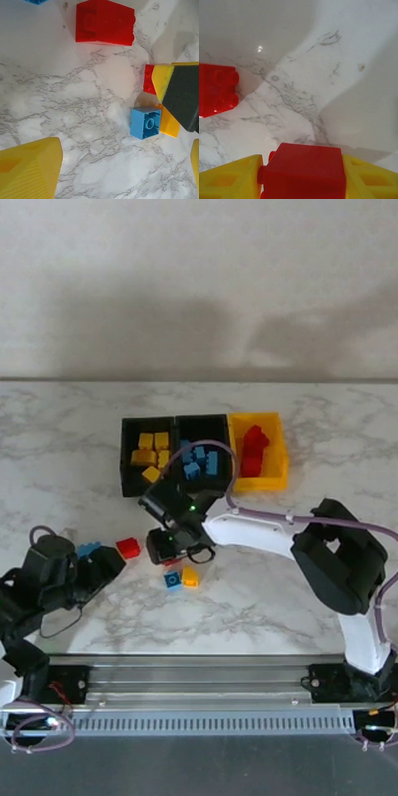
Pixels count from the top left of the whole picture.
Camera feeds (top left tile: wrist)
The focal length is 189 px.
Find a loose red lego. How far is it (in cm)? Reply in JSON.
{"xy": [105, 21], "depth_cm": 14.2}
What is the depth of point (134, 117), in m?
0.21
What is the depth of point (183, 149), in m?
0.33
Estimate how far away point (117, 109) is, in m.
0.21
